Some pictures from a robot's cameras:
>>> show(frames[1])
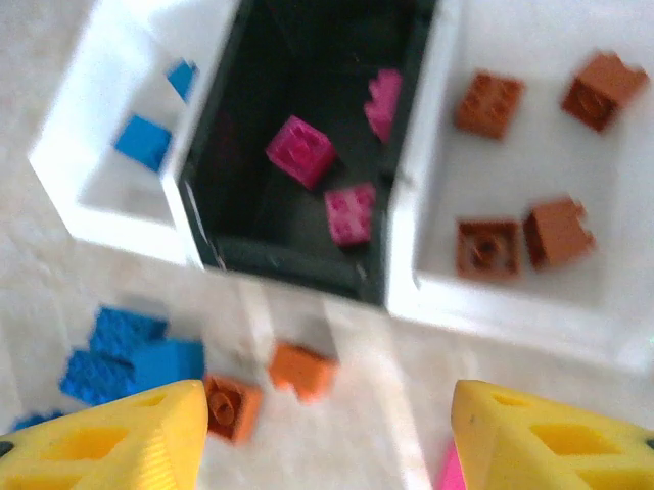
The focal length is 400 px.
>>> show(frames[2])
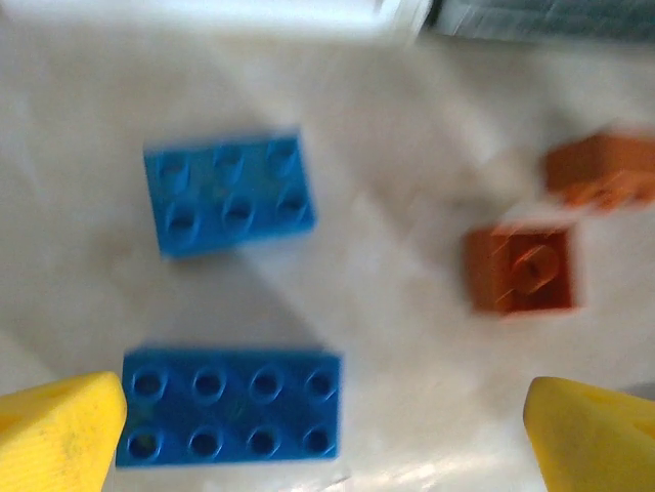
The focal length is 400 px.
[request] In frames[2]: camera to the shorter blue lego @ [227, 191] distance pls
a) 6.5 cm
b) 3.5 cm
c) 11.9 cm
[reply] c)
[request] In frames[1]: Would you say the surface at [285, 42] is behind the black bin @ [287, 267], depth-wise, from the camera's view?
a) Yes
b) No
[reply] a)
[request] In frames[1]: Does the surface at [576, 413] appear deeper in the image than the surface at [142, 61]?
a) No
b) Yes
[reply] a)
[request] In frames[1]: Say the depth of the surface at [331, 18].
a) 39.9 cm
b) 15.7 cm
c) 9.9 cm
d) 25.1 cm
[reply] d)
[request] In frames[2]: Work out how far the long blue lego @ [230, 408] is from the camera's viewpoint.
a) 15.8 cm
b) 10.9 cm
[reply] b)
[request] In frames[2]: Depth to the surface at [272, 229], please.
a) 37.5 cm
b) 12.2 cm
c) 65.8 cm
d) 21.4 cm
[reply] b)
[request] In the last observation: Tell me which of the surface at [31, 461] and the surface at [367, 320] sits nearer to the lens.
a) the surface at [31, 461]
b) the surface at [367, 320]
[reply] a)
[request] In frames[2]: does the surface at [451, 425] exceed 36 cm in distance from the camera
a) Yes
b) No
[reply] b)
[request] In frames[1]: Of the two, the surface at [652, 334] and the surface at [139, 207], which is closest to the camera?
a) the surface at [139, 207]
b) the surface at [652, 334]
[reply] b)
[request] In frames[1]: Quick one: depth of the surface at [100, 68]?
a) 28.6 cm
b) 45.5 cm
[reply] a)
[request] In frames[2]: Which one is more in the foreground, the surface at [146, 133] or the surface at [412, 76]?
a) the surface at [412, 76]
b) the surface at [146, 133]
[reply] b)
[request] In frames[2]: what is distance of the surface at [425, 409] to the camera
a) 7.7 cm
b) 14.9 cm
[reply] b)
